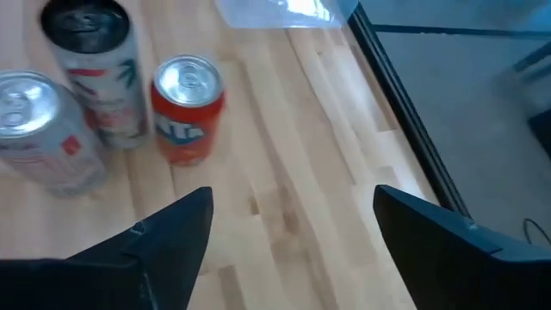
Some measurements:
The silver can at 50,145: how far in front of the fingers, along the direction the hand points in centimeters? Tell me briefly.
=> 8.6 centimeters.
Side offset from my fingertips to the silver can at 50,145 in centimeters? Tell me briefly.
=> Should be 16.5 centimeters to the left.
